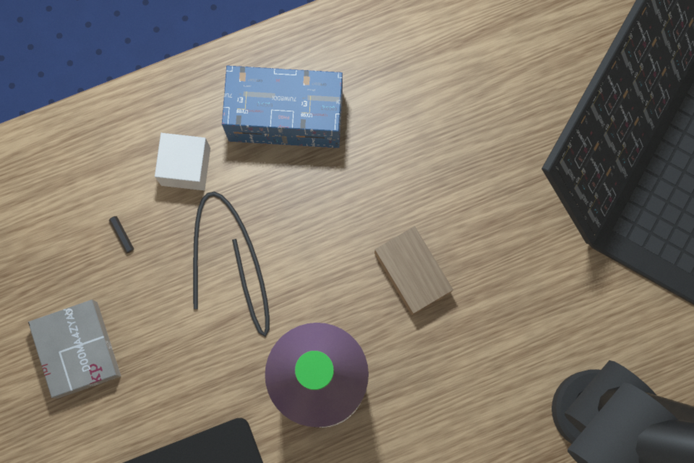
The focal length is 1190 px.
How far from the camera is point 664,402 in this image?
3.292ft

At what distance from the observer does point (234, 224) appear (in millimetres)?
1265

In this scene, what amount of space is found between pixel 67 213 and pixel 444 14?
0.460 meters

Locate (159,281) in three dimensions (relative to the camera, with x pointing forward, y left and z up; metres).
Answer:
(1.255, 0.198, -0.053)

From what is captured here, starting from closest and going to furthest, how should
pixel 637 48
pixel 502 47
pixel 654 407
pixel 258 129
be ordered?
pixel 654 407
pixel 637 48
pixel 258 129
pixel 502 47

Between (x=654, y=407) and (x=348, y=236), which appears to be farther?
(x=348, y=236)

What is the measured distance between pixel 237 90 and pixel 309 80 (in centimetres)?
7.4

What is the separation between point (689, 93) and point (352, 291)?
1.374 feet

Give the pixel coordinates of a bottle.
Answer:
(316, 375)

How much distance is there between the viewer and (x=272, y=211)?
4.156ft

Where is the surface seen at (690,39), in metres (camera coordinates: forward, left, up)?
(1.248, -0.361, 0.201)

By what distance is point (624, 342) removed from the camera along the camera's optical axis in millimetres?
1244

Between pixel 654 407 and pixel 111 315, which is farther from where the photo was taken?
pixel 111 315

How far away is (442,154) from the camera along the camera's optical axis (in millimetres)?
1277

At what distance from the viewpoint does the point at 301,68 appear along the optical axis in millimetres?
1293

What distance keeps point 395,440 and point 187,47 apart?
1.222 m

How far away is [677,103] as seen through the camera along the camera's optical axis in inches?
50.16

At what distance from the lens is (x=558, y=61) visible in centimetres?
129.4
